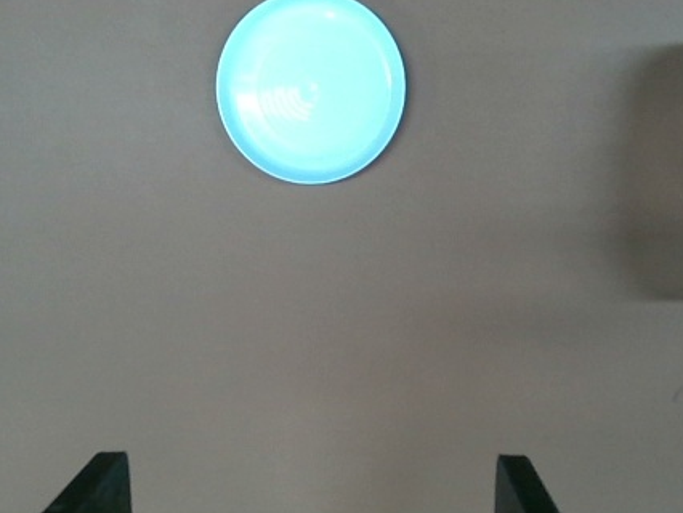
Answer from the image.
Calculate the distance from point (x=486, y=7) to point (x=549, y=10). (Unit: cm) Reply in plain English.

Measured point to point, point (x=486, y=7) and point (x=549, y=10) are 6.1 cm apart.

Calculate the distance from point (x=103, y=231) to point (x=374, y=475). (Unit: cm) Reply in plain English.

Measured point to point, point (x=103, y=231) and point (x=374, y=475) are 39.7 cm apart.

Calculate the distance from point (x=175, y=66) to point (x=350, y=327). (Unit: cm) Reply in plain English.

Measured point to point, point (x=175, y=66) and point (x=350, y=327) are 32.3 cm apart.

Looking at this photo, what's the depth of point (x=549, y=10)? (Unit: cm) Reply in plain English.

Looking through the camera, point (x=549, y=10) is about 59.9 cm away.

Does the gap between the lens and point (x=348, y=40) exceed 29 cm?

yes

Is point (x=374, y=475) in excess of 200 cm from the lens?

no

